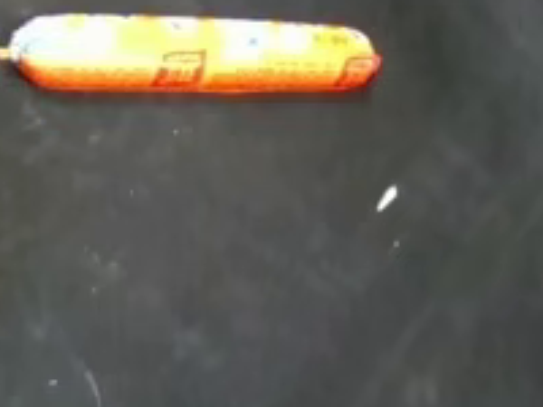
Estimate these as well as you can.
Which is closer to the camera if you compare the point at (519,6) and the point at (422,191)? Answer in a sentence.
Answer: The closer one is the point at (422,191).
Which is closer: the point at (389,250), the point at (199,335)? Answer in a sentence.
Answer: It's the point at (199,335).
i need the depth for the point at (12,175)
Answer in a sentence.
Answer: It's about 0.313 m away.
Say the depth of the point at (278,261). Tell me briefly.
Answer: Depth: 0.358 m.
camera to the point at (145,164) distance pls
Tell me briefly.
Answer: Roughly 0.345 m.
